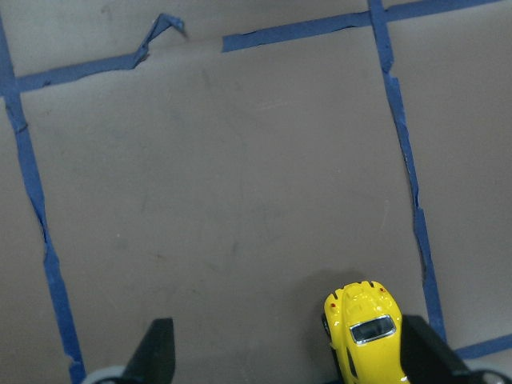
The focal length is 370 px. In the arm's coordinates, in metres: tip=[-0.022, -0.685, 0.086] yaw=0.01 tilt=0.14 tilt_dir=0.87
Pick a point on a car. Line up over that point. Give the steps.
Car: pixel (362, 316)
Spot straight below the gripper: (265, 282)
Offset right in the picture ≈ 0.056 m
Offset up in the picture ≈ -0.016 m
Picture right, in the arm's axes = (cos(yaw), sin(yaw)) = (cos(0.01), sin(0.01)) = (1.000, 0.010)
Picture up, in the arm's axes = (-sin(yaw), cos(yaw)) = (-0.010, 1.000)
Move = offset right × picture right + offset up × picture up = 0.056 × (1.000, 0.010) + (-0.016) × (-0.010, 1.000) = (0.056, -0.015) m
New position = tip + move = (-0.022, -0.685) + (0.056, -0.015) = (0.034, -0.700) m
Length of the move = √(0.056² + (-0.015)²) = 0.058 m
Already lined up (within 0.02 m)? 0.058 ≥ 0.02, so no
